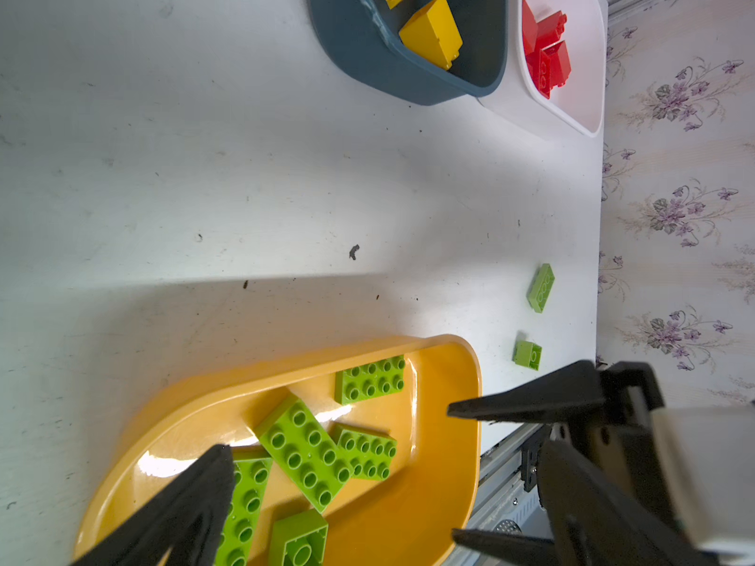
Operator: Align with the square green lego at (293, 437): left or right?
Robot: I'd say left.
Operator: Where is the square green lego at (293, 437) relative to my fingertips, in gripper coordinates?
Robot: You'd move 6.0 cm left, 8.1 cm down and 7.0 cm forward.
